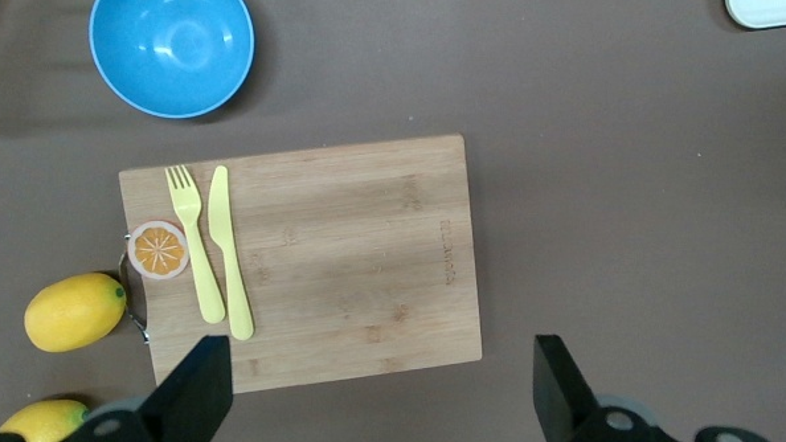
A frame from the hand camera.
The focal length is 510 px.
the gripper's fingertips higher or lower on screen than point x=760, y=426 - higher
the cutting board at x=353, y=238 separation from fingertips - 0.34 m
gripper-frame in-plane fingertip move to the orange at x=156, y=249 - 0.24 m left, then 0.06 m down
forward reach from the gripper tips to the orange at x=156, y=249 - 0.32 m
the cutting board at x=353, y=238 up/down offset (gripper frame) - 0.05 m down
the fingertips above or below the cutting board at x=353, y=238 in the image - below
